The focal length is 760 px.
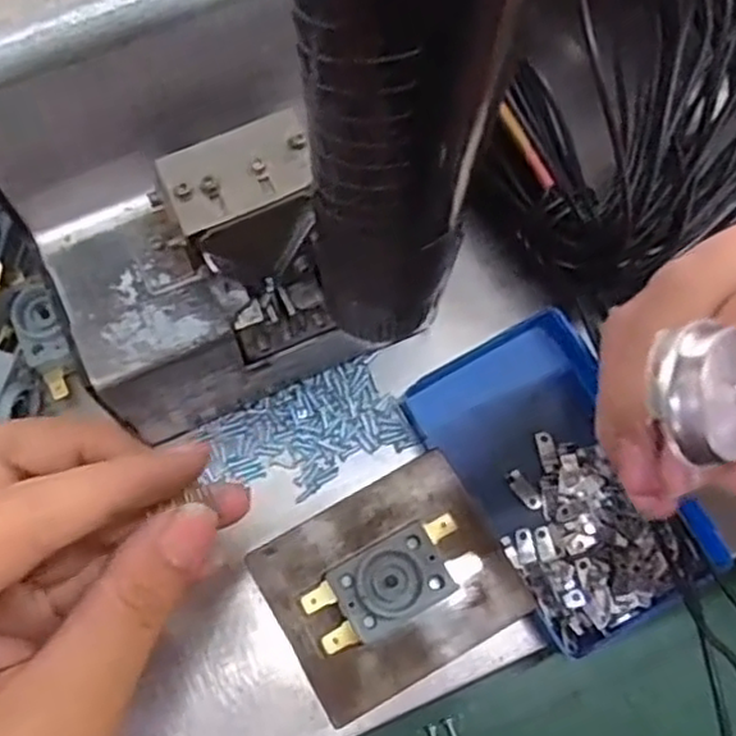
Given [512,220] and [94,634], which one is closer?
[94,634]

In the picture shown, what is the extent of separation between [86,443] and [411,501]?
11.8 centimetres

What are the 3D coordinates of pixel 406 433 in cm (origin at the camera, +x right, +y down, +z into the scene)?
(1.5, 2.5, 29.7)

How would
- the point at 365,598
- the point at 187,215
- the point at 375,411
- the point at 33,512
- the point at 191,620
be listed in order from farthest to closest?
the point at 375,411 > the point at 191,620 > the point at 365,598 > the point at 187,215 > the point at 33,512

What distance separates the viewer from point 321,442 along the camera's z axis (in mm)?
292

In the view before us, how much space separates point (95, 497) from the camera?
6.70 inches

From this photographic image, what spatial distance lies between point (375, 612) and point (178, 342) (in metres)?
0.105

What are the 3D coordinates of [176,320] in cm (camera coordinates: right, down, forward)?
(-5.7, -1.4, 22.5)

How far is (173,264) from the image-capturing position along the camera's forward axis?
229mm

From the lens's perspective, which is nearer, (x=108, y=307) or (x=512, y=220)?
(x=108, y=307)

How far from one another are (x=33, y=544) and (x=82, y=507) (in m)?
0.013

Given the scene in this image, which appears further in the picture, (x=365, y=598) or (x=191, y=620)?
(x=191, y=620)

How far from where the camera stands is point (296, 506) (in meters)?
0.285

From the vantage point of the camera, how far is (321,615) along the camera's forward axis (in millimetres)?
249

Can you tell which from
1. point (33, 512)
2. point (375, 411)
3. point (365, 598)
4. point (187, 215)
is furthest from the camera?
point (375, 411)

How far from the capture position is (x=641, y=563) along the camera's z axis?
0.276 metres

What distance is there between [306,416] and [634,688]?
159 mm

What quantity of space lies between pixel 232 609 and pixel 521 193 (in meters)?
0.191

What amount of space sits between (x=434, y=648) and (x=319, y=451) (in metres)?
0.085

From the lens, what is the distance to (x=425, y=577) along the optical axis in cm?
24.5

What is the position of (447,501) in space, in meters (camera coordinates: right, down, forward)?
(0.028, 0.047, 0.266)

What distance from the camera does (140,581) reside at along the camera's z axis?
0.577 ft

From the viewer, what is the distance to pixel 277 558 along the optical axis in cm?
25.4
